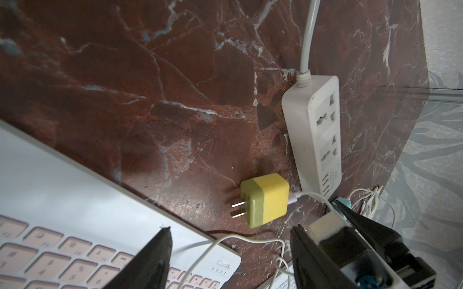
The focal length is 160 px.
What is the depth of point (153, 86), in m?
0.103
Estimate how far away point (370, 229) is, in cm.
17.6
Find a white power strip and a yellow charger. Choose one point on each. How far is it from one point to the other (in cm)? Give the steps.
White power strip: at (315, 135), depth ≈ 16.3 cm
Yellow charger: at (263, 200), depth ≈ 15.5 cm
Offset across the image ≈ 8.0 cm
Depth offset = 16.3 - 15.5 = 0.8 cm
Total distance = sqrt(offset across the image^2 + depth offset^2) = sqrt(8.0^2 + 0.8^2) = 8.0 cm
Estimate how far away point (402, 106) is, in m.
0.398
